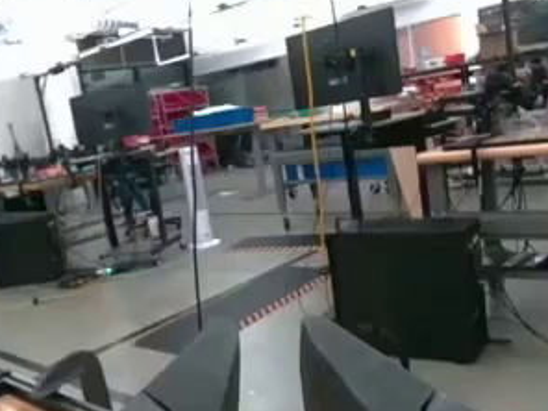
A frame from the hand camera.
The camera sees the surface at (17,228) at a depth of 436.6 centimeters.
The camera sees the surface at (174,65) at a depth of 531.5 centimeters.
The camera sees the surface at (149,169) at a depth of 468.2 centimeters.
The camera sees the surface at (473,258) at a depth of 231.9 centimeters.
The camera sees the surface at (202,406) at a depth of 6.8 centimeters.
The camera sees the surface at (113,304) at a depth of 372.9 centimeters.
